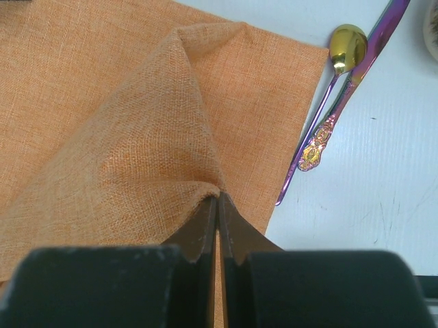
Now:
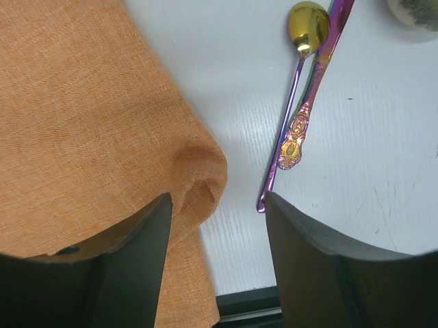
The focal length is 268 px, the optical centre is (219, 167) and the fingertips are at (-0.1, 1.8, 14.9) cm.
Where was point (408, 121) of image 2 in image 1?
[423, 147]
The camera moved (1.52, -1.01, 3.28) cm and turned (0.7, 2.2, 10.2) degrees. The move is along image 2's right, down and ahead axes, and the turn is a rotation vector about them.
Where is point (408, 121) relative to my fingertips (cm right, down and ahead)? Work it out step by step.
In image 1: (423, 147)
Lens distortion: small
With the camera's turn undone = (423, 147) rotated by (-0.7, -2.2, -10.2) degrees = (401, 117)
Shift in x = 401 − 408 = -7 px, too small to triangulate
Depth ≈ 26.2 cm
Right of the camera ≈ 18.7 cm
Down from the camera ≈ -4.6 cm
From the fingertips = (right, down, depth) − fingertips = (18.7, -4.6, 26.2) − (-0.1, 1.8, 14.9) = (18.8, -6.4, 11.3) cm
Would closing now pinch that exact spot? no
